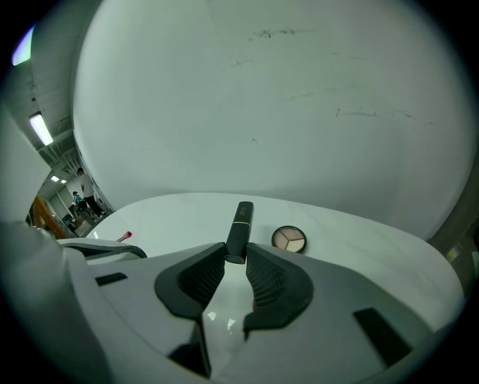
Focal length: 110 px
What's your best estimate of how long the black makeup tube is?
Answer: 69 mm
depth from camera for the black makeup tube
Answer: 116 mm
